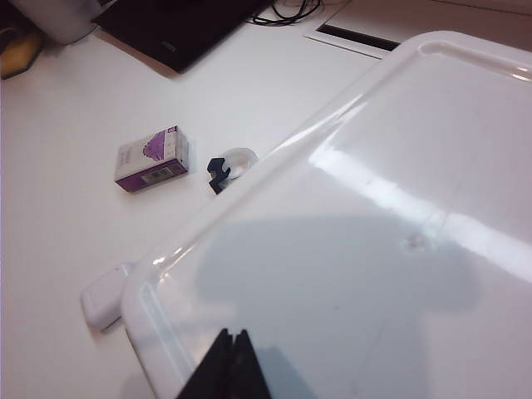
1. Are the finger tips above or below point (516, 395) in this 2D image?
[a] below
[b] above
[b] above
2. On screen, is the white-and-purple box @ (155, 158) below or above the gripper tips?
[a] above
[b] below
[a] above
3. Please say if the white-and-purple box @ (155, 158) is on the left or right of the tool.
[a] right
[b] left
[b] left
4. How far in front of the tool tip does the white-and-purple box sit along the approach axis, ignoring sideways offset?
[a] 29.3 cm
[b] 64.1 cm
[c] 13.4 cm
[a] 29.3 cm
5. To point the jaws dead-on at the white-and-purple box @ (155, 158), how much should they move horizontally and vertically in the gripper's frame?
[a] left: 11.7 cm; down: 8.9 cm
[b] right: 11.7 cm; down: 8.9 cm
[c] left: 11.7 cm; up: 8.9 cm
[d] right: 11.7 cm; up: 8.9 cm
[a] left: 11.7 cm; down: 8.9 cm
